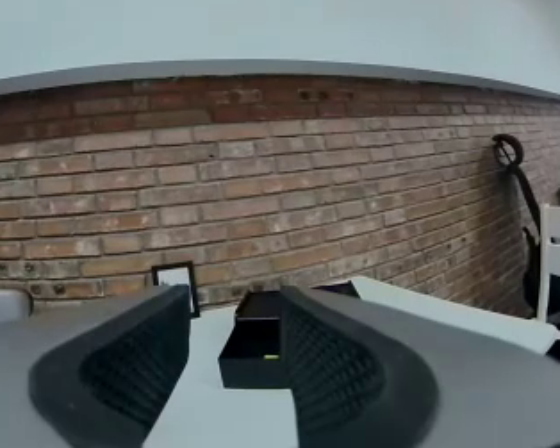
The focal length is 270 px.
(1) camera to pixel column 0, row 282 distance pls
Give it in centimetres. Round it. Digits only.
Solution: 55
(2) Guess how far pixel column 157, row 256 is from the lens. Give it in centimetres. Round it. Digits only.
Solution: 70
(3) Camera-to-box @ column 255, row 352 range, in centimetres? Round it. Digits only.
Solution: 52
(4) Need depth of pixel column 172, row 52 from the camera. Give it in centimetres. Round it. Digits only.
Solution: 56
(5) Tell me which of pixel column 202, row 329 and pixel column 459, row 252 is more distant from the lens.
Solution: pixel column 459, row 252
